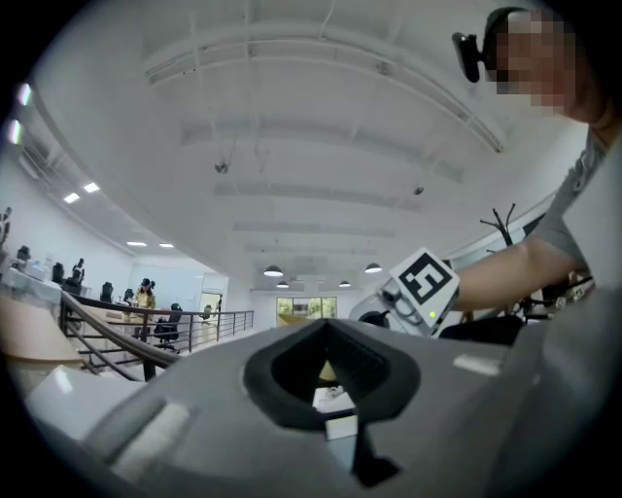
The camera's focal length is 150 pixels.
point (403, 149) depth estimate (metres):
2.45
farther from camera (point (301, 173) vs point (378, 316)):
point (301, 173)
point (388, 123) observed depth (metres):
2.01
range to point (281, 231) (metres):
4.65
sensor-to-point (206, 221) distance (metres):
3.31
